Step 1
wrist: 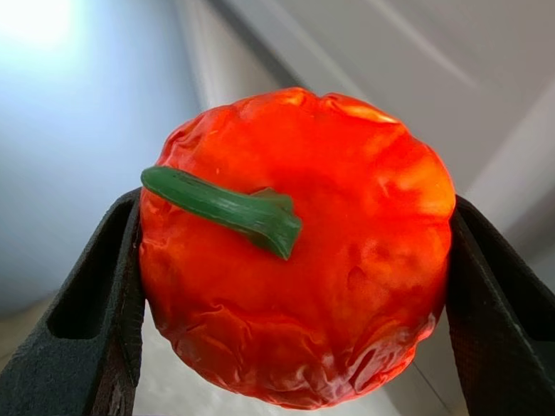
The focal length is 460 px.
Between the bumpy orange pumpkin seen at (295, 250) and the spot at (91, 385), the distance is 4.1 cm.
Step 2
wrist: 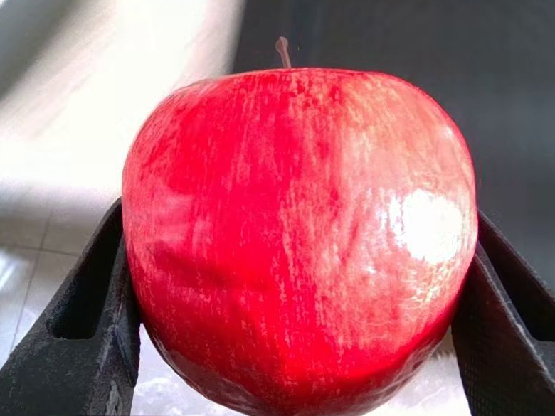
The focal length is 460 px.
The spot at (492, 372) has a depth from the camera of 8.5 cm.
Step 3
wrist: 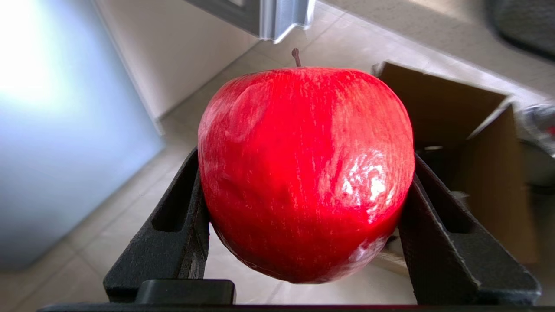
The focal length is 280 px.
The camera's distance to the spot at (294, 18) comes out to 34.2 cm.
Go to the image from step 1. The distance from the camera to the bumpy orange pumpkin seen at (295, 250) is 8.6 cm.
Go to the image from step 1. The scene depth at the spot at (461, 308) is 9.6 cm.
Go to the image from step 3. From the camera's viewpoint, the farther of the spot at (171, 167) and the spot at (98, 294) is the spot at (171, 167).
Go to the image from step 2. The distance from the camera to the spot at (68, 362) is 6.8 cm.
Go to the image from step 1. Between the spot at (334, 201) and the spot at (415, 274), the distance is 2.1 cm.
